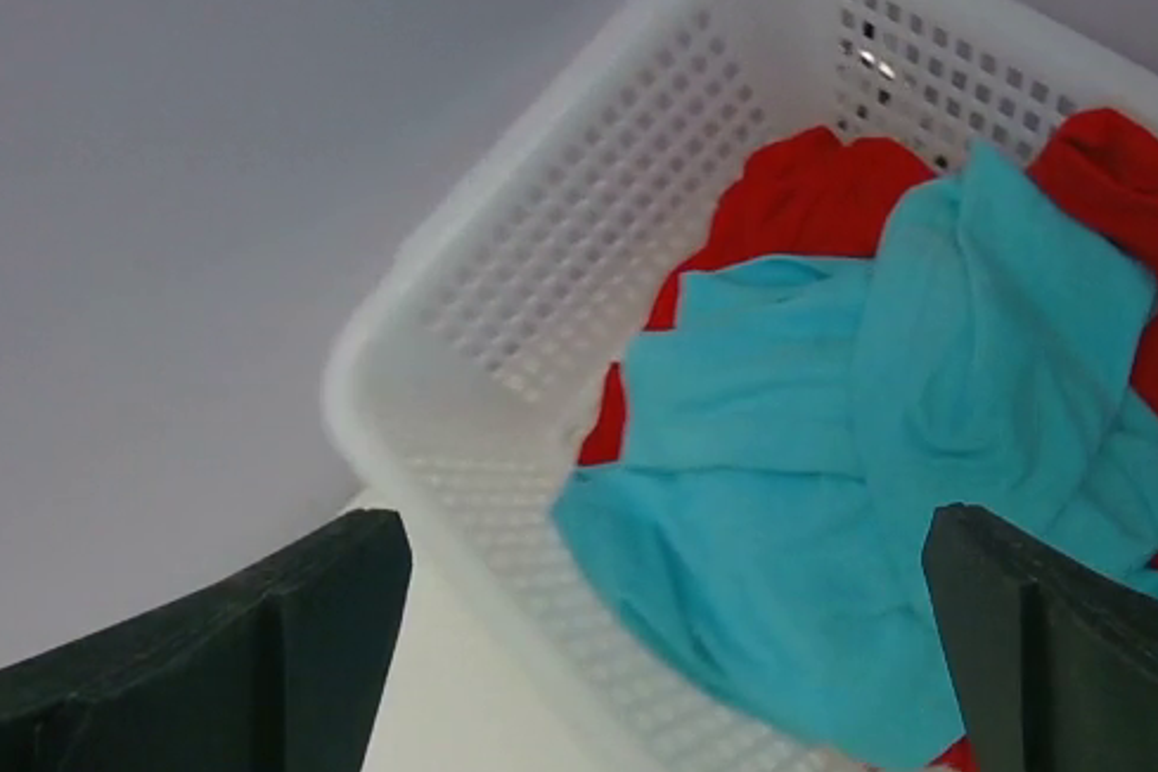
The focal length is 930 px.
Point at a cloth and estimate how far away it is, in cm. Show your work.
Position in the image: (825, 401)
Edge pixels: (628, 622), (1141, 401)
Span in the image = sqrt((1141 - 628)^2 + (622 - 401)^2) = 559 px
Physical span: about 19.2 cm
Depth = focal length * physical span / span in the image = 930 * 19.2 / 559 = 31.9 cm
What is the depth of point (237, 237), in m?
0.315
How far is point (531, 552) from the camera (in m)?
0.328
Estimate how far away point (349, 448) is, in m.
0.329
